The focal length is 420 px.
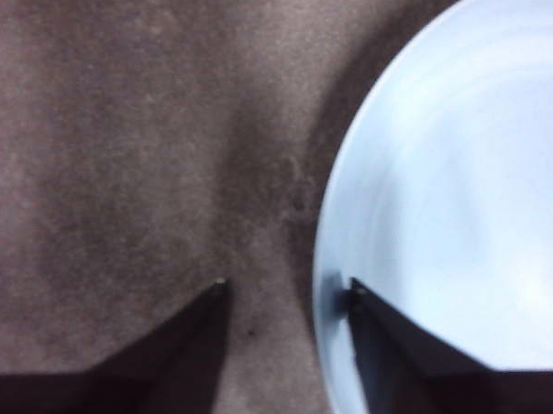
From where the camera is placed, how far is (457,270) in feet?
0.46

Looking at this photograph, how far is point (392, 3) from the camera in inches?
5.92

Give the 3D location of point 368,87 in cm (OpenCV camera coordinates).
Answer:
(3.3, -4.3, 14.8)

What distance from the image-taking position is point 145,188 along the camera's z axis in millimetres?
137

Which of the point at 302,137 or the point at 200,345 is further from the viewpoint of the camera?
the point at 302,137

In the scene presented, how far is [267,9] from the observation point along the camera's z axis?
0.475 feet

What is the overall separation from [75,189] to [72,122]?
2.1 centimetres

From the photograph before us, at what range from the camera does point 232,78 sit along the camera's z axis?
0.14 m

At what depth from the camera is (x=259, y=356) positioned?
140 millimetres

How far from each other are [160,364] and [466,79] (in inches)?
4.94

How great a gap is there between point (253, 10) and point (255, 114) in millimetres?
36

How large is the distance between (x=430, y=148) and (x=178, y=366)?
0.335ft

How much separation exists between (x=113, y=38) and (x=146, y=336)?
9.7 centimetres

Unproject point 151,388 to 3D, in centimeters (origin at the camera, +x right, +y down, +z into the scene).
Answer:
(-2.2, 3.2, 7.5)

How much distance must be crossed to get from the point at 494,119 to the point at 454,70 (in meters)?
0.02

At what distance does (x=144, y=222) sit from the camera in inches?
5.38

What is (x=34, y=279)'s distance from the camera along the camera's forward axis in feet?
0.43

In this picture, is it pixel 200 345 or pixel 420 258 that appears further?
pixel 420 258

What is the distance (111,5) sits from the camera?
138 millimetres

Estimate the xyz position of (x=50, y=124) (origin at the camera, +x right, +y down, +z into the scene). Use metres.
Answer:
(-0.071, -0.026, 0.133)
